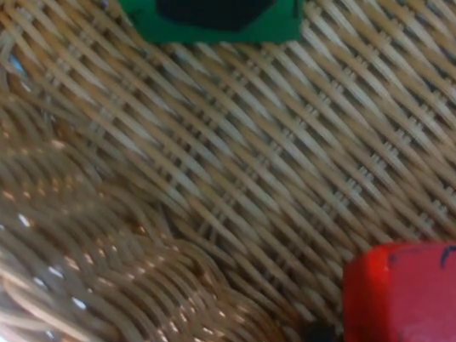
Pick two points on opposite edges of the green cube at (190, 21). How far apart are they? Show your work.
Actual span ≈ 5.0 cm
Opposite edges: (132, 21), (300, 21)
Span in the image = 300 − 132 = 168 px
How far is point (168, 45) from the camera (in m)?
0.168
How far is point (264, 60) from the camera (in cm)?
16.6
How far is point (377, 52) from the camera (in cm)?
16.5
